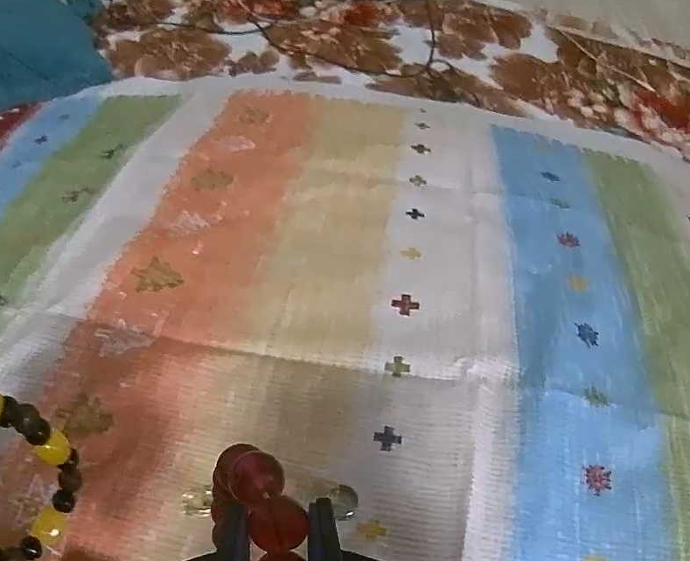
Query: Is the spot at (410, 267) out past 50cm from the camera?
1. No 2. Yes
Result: 1
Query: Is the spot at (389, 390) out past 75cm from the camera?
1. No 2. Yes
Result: 1
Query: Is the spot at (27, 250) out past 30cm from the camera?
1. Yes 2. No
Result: 1
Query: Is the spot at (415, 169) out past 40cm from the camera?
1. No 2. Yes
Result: 2
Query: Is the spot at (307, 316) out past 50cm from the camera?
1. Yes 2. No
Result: 2
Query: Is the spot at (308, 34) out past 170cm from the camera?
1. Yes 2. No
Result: 2
